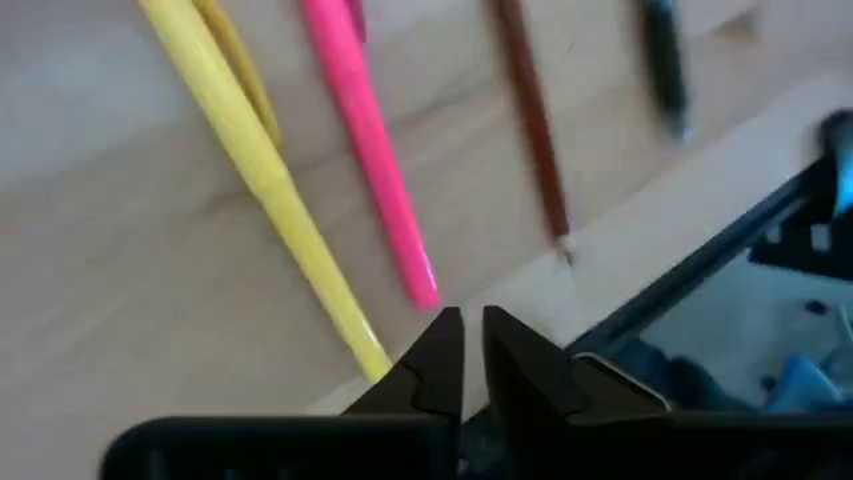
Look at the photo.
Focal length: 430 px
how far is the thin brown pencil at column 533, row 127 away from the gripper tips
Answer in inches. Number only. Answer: 3.1
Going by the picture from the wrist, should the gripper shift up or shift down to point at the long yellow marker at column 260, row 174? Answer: up
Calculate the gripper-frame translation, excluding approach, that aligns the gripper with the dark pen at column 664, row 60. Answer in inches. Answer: right by 3.3 and up by 2.6
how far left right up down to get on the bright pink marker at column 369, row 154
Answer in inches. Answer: left by 1.1 and up by 1.5
